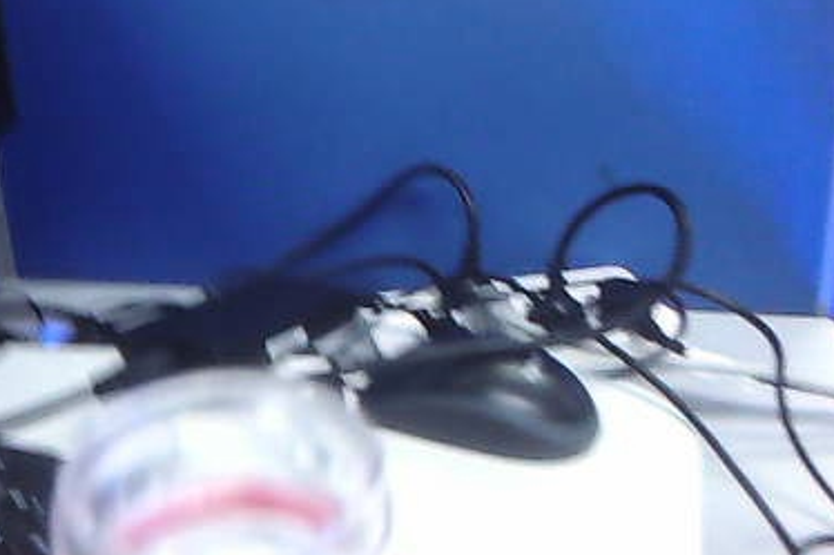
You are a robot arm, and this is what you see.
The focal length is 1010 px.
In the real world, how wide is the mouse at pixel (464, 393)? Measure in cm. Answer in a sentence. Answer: My estimate is 5.3 centimeters.
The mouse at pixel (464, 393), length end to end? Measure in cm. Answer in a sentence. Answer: It measures roughly 10.3 centimeters.
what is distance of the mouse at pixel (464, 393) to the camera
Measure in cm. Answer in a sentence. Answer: I'd say 46.6 centimeters.
